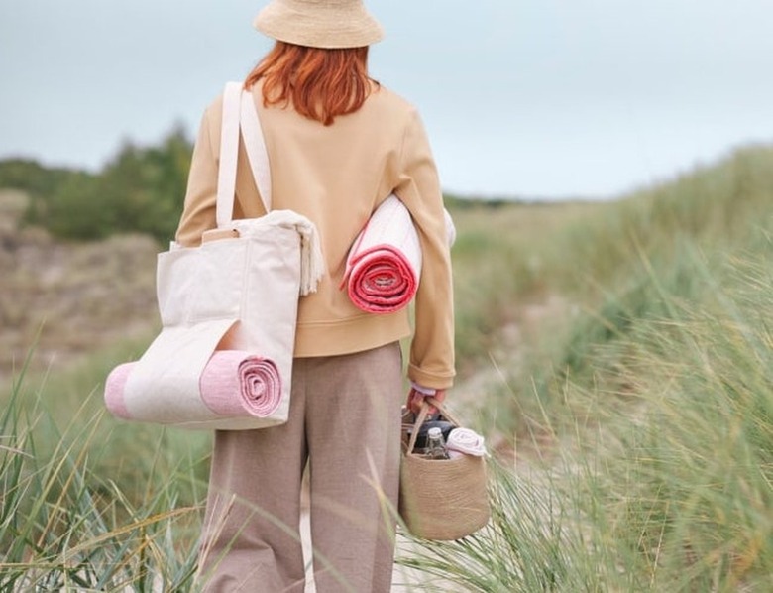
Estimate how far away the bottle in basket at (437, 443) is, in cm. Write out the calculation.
Edge pixels: (431, 427), (438, 460)
True size ≈ 9.4 cm
Apparent size = √((438 - 431)² + (460 - 427)²) = 34 px
Focal length ≈ 1210 px
Distance = focal length · true size / apparent size = 1210 · 9.4 / 34 = 334.5 cm
